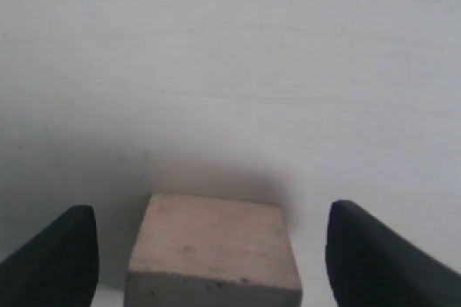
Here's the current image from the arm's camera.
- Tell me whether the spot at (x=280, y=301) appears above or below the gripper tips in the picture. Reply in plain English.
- In the picture, the spot at (x=280, y=301) is below the gripper tips.
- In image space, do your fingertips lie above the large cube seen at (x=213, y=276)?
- Yes.
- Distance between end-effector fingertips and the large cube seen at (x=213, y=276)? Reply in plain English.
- 2.3 cm.
